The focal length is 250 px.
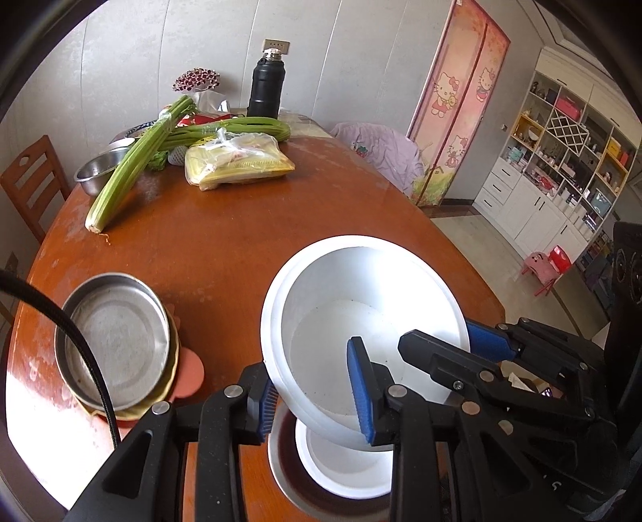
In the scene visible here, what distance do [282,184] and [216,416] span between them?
0.479 metres

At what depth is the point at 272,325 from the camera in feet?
0.321

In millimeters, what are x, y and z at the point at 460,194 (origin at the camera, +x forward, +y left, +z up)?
(2346, -1614, 987)

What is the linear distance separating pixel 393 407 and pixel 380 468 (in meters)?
0.158

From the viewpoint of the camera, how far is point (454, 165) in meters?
1.876

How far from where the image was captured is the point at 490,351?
111mm

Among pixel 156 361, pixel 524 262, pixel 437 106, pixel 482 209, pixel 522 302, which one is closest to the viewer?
pixel 156 361

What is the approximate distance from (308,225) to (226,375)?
26.7 cm

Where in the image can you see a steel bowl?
(96, 170)

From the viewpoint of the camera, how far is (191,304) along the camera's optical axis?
0.262 metres

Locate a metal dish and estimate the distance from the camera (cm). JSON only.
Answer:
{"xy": [289, 474], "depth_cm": 14.0}

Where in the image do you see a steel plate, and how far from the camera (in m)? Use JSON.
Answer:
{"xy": [112, 341], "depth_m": 0.177}

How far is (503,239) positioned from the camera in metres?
2.375

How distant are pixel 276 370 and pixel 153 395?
0.156 metres

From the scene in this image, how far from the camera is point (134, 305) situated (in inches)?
7.95

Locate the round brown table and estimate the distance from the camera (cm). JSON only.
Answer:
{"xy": [225, 241], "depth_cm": 33.9}

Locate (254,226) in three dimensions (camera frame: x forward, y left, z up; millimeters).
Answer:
(370, 100, 85)

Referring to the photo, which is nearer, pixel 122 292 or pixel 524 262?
pixel 122 292

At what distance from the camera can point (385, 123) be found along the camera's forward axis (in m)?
1.305

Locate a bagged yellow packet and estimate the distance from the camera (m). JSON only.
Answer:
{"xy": [237, 160], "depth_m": 0.409}

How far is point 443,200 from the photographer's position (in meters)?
2.326

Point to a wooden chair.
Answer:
(32, 180)

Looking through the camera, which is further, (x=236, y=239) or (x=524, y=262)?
(x=524, y=262)
